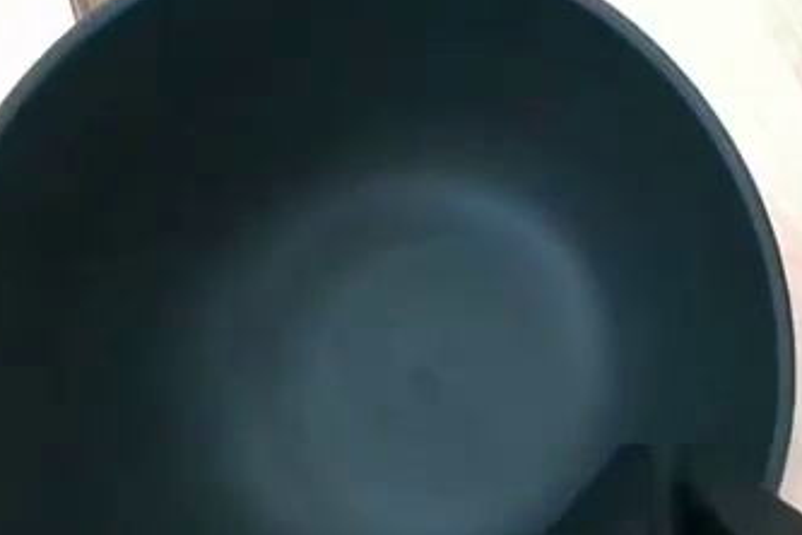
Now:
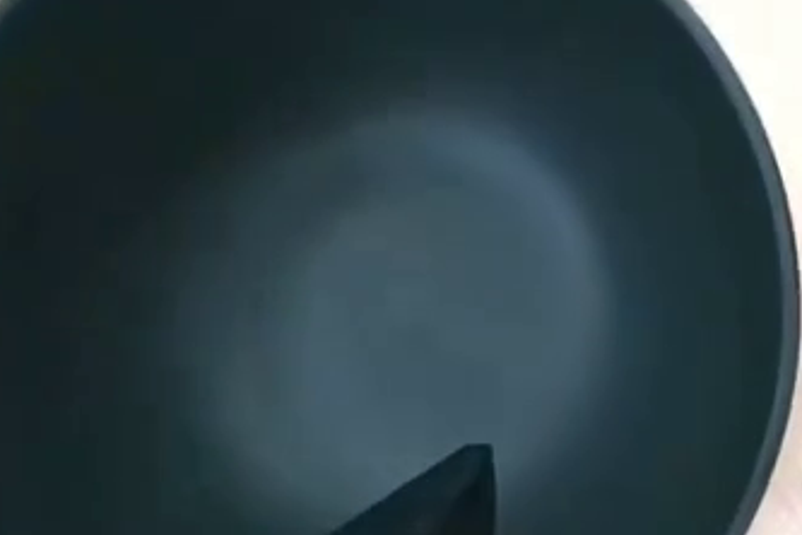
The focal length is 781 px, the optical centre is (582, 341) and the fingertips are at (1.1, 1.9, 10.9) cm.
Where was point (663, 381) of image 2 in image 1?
[663, 434]
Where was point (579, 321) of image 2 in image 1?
[581, 371]
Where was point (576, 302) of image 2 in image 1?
[579, 352]
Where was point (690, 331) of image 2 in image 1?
[689, 386]
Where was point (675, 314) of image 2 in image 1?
[675, 368]
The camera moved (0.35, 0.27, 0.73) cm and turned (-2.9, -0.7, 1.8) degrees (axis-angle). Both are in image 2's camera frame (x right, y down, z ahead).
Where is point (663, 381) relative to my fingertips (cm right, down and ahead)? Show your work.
Same point in image 1: (663, 434)
Lens distortion: small
With the camera's turn undone = (663, 434) rotated by (2.9, 0.7, -1.8) degrees = (675, 391)
Shift in x = 675 - 663 = 12 px
Pixels from centre = 675 - 582 = 93 px
Depth = (focal length × move right - pixels from centre × move ahead) / shift = (781 × 0.35 - 93 × 0.73) / 12 = (273.35 - 67.89) / 12 = 205.46 / 12 = 17.1 cm
Right of the camera = (x - centre x) × depth / focal length = (663 - 582) × 17.1 / 781 = 1.8 cm
Down from the camera = (y - centre y) × depth / focal length = (381 - 341) × 17.1 / 781 = 0.9 cm
Offset = (right, down, depth) - fingertips = (1.8, 0.9, 17.1) - (1.1, 1.9, 10.9) = (0.7, -1.0, 6.2) cm
Between the fingers? no
